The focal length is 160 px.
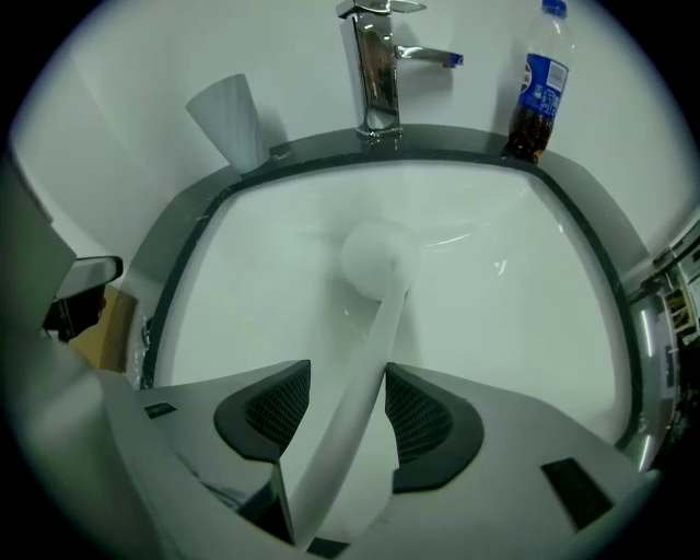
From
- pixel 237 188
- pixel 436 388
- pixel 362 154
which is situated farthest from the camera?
pixel 237 188

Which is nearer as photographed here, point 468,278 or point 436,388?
point 436,388

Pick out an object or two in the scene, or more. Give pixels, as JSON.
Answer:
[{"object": "white sink", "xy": [525, 286]}, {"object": "pale cup", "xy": [231, 115]}, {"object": "dark bottle", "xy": [541, 93]}, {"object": "chrome tap", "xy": [377, 67]}]

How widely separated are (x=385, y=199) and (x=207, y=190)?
1.033ft

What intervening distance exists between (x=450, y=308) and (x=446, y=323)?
0.82 inches

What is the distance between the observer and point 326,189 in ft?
0.656

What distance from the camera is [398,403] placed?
81 mm

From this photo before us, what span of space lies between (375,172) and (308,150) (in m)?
0.114

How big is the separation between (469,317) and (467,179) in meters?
0.187

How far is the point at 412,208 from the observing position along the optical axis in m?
0.202

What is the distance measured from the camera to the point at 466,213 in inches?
7.63

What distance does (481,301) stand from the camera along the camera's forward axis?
0.665 feet

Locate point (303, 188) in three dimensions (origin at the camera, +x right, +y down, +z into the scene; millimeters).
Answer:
(-61, -120, 200)

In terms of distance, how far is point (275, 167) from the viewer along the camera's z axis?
19.8 cm

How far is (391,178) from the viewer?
182 mm

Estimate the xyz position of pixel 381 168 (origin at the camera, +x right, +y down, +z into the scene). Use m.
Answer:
(0.038, -0.133, 0.177)

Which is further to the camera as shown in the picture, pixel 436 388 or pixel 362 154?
pixel 362 154

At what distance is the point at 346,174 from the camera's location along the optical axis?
7.24 inches
